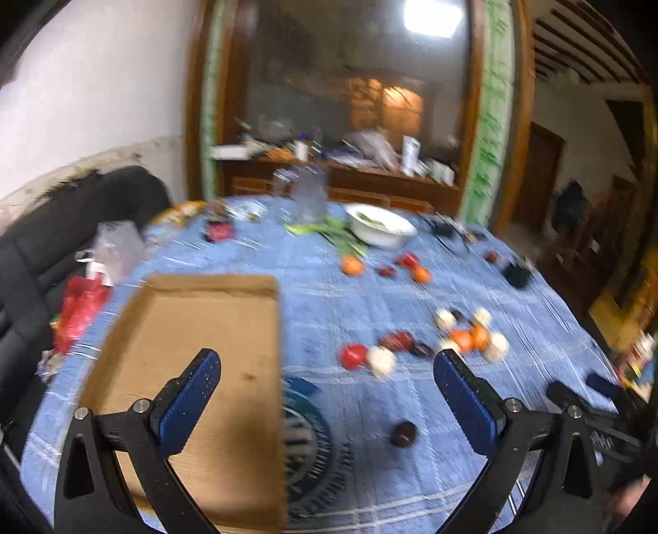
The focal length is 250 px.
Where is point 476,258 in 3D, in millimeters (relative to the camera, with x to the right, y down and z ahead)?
(363, -46, 543)

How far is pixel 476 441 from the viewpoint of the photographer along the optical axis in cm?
6.0

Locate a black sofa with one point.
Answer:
(62, 230)

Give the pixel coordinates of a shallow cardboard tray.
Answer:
(193, 348)

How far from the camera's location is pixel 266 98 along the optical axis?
3.573 ft

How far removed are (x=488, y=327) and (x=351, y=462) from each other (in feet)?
0.963

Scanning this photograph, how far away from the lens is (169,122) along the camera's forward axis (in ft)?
3.821

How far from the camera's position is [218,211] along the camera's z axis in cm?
46.0

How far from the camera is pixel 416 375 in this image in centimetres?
26.1

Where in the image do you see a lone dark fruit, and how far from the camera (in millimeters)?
(403,433), 184 millimeters

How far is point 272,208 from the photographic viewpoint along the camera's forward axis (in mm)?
667

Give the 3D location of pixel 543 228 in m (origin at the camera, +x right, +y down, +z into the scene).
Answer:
(4.050, -0.910, 3.418)

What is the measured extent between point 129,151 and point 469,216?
1894mm

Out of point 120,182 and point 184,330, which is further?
point 120,182

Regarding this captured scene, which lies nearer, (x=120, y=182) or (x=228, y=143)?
(x=120, y=182)

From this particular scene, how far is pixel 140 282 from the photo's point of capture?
0.333m

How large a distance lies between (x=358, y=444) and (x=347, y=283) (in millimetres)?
255

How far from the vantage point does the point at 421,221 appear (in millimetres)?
702

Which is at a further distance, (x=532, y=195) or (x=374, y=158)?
(x=532, y=195)

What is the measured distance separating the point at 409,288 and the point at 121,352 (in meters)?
0.435
